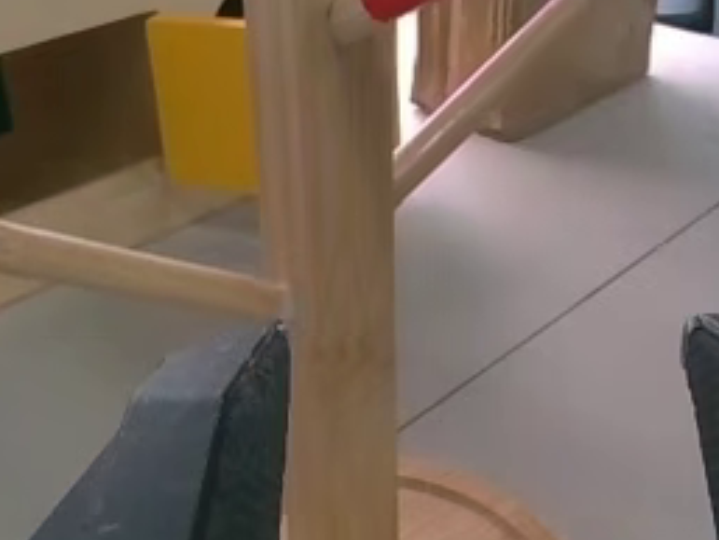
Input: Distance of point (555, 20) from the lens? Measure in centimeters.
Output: 29.7cm.
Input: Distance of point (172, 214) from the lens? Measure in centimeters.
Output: 48.1cm.
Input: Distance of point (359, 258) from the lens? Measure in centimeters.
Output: 21.7cm.
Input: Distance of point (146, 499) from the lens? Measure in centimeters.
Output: 7.0cm.
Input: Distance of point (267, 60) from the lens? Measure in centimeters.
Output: 20.2cm.
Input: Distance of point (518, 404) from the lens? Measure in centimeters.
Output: 39.0cm.
